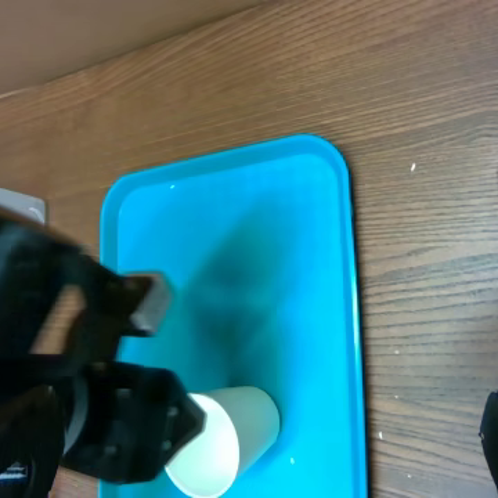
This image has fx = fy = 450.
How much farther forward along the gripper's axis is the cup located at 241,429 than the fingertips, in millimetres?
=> I'd say 171 mm.
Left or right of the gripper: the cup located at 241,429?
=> Left.
